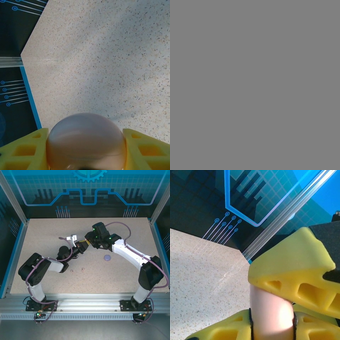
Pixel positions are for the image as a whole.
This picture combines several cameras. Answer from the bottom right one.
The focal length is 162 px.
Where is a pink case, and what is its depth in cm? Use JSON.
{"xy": [272, 322], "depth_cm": 7.0}
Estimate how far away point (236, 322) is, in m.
0.074
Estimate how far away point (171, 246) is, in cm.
41.3
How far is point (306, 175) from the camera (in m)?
0.675
